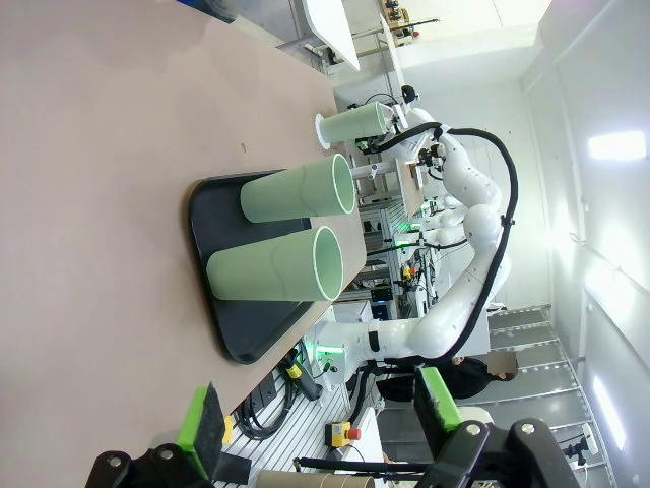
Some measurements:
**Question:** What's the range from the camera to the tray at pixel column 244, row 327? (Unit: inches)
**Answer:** 20.5 inches

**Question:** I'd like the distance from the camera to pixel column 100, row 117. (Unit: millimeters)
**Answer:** 312 millimeters

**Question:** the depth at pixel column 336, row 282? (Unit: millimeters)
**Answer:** 454 millimeters

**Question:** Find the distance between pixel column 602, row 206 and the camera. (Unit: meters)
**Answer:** 2.867 meters

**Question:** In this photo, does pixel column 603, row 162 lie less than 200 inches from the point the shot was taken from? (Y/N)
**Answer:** Y

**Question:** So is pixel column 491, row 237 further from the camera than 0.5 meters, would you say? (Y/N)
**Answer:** Y

